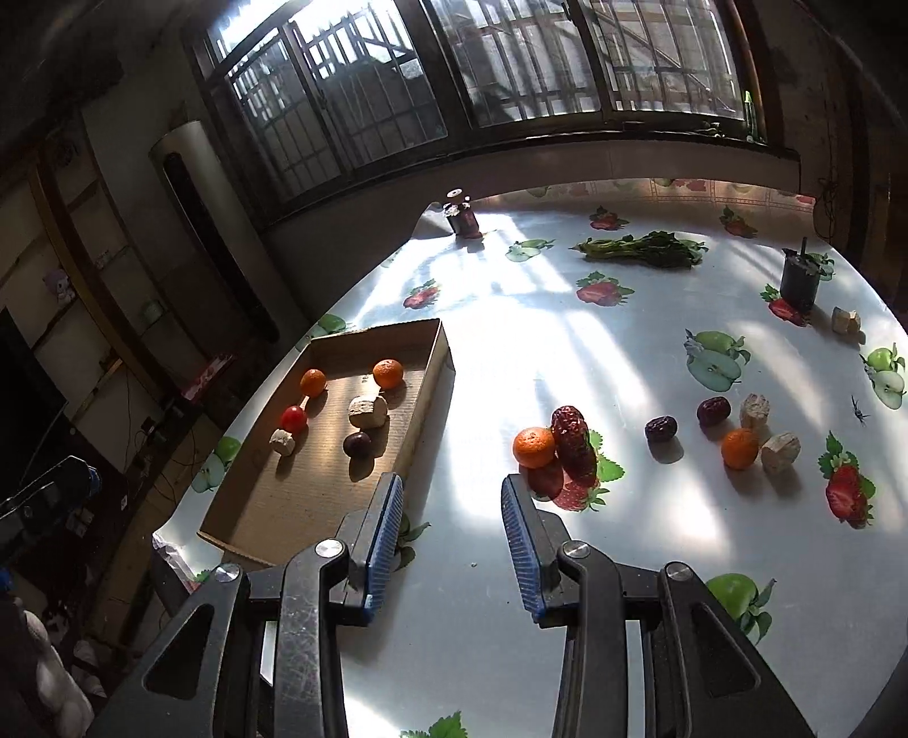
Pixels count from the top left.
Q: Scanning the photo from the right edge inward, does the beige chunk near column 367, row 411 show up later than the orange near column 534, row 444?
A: yes
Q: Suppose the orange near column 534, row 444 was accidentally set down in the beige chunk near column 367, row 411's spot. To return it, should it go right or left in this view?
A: right
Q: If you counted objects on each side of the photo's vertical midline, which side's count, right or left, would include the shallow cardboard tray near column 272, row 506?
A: left
